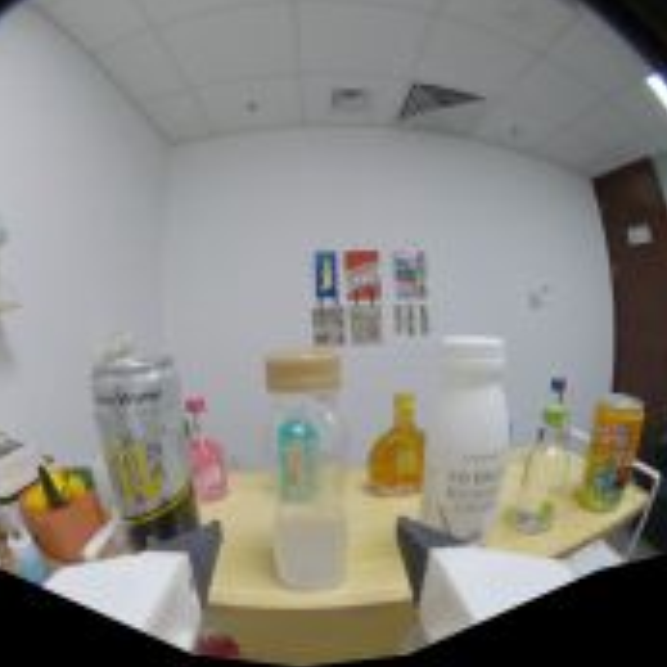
What is the distance between the camera and the vent at pixel x=441, y=102 (mm)? Answer in a sentence. Answer: The camera is 1621 millimetres from the vent at pixel x=441, y=102.
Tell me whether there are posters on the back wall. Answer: Yes, there are.
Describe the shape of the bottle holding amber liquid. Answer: It has a rounded, flattened body with a short, narrow neck.
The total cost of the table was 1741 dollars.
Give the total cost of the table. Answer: 1741 dollars
What is the range offset of the pink bottle at pixel x=202, y=453 behind the white bottle at pixel x=468, y=437 (mm)? Tell me briefly. Answer: 109 millimetres, approximately.
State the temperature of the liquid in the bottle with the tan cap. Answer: I can't tell the liquid's temperature from a photo.
